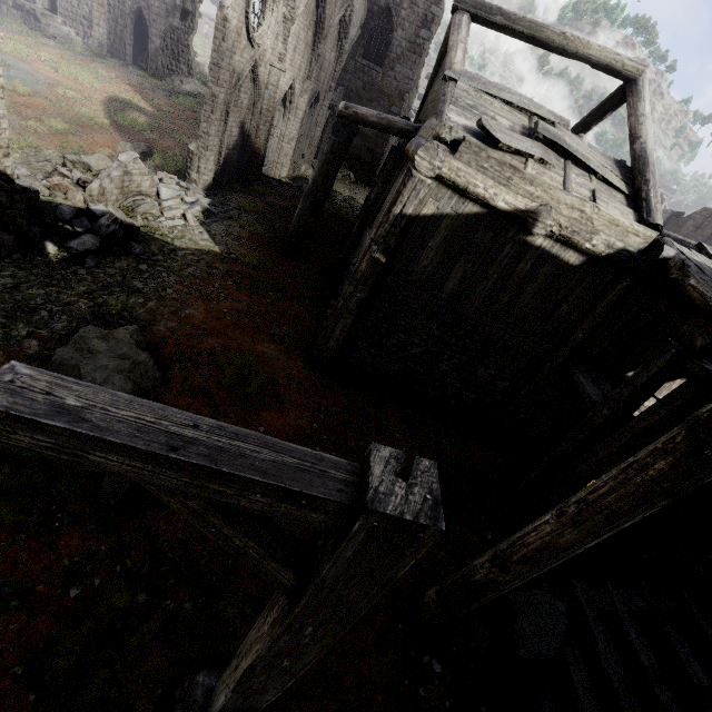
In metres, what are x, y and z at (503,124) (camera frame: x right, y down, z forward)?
(2.99, -4.71, 7.23)

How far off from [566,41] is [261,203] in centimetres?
1119

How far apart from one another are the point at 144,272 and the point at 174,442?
922 centimetres

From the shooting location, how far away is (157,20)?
2578cm

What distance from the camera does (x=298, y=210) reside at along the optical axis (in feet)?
38.7

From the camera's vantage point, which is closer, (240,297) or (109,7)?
(240,297)

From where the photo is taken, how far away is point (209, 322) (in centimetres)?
842

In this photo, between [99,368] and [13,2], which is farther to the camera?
[13,2]

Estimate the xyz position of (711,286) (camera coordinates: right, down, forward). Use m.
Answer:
(5.84, -1.14, 5.85)

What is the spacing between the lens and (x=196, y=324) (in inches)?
323

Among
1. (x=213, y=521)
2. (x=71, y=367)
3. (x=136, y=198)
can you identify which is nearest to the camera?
(x=213, y=521)

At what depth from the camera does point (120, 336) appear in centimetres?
670

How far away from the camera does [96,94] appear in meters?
18.9

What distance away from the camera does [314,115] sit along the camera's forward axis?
784 inches

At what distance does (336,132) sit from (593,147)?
6.78 meters

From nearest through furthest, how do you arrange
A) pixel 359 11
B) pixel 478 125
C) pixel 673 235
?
pixel 478 125 → pixel 673 235 → pixel 359 11

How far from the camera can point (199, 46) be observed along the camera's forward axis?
49.5m

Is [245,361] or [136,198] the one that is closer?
[245,361]

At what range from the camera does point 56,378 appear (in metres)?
1.18

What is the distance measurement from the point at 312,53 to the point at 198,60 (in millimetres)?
32237

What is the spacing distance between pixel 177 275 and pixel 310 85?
14.6 meters

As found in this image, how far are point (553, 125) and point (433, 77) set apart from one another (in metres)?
5.11

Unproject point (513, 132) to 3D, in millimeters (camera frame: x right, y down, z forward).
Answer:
(3049, -4320, 6895)
